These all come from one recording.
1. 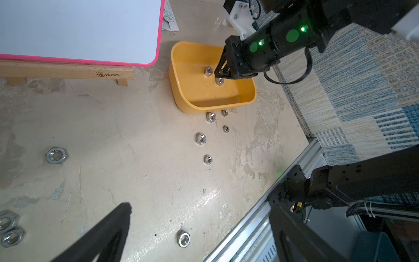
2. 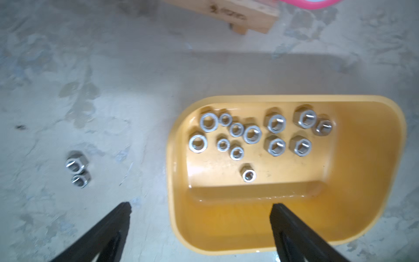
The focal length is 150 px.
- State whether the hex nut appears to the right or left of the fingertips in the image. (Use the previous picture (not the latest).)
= left
